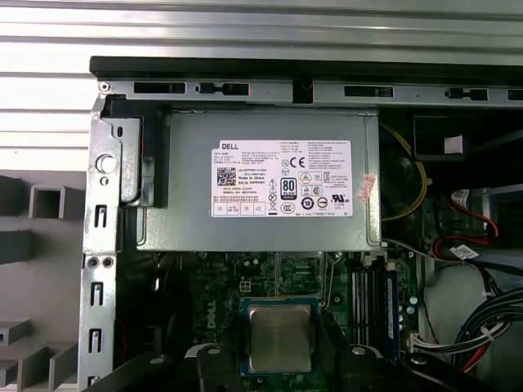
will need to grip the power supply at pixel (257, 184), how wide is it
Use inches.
about 3.1 inches
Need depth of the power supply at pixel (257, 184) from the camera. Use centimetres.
about 17.9 centimetres
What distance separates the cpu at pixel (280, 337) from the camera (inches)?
about 6.0 inches
